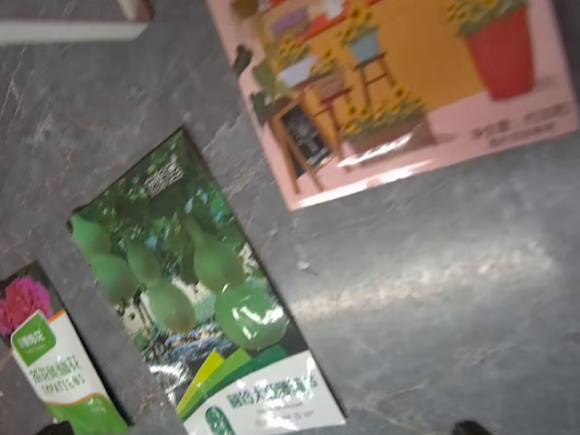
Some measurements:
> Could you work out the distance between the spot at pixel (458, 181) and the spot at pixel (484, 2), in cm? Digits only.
5.9
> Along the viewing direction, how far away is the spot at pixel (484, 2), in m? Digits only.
0.141
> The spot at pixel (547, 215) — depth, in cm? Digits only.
15.9
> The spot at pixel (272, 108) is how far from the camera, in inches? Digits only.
7.1
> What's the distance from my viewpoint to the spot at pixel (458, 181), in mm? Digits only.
166
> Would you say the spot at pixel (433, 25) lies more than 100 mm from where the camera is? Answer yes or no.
Yes.
